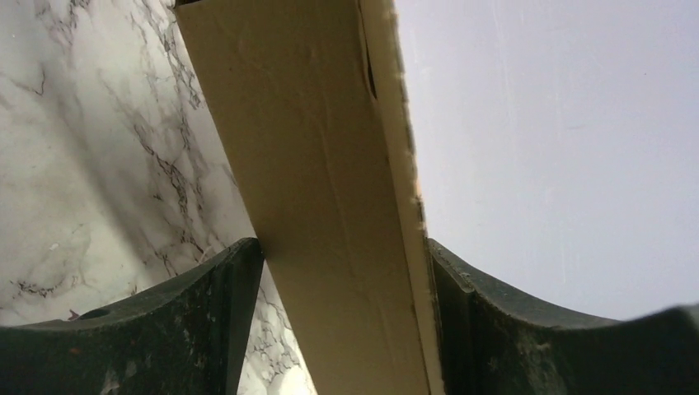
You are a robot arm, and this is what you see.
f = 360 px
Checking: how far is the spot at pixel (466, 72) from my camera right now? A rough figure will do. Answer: Maybe 0.56 m.
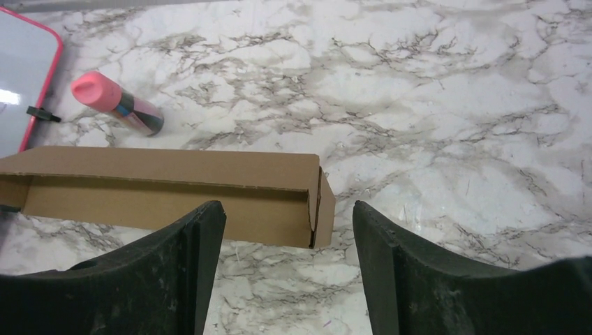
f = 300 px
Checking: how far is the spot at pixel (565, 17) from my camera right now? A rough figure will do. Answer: Maybe 0.40 m.
